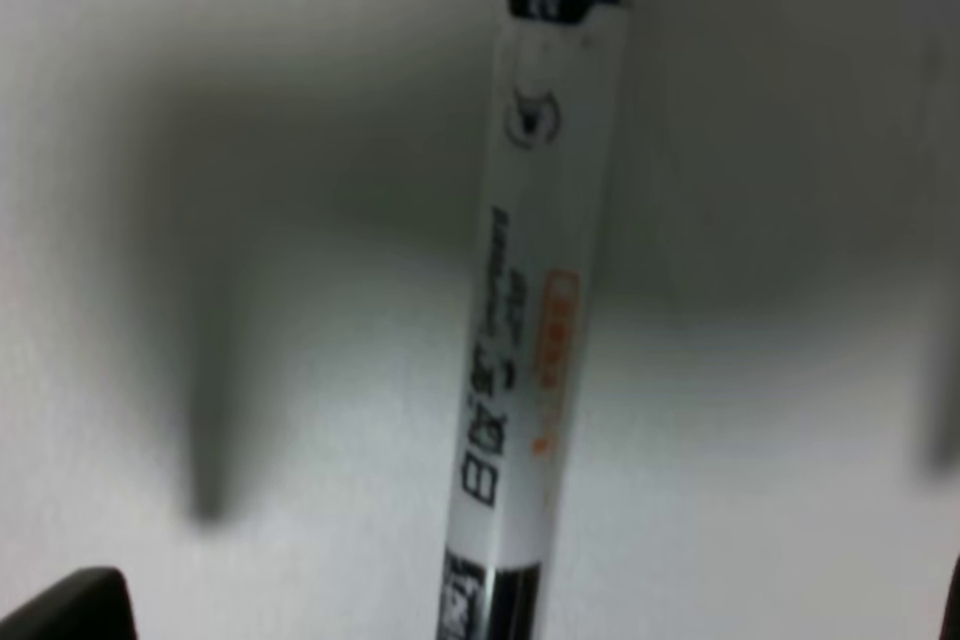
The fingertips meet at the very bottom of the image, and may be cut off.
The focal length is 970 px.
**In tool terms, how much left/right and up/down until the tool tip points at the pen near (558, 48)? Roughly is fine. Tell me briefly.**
Adjust 0 centimeters to the right and 7 centimeters up.

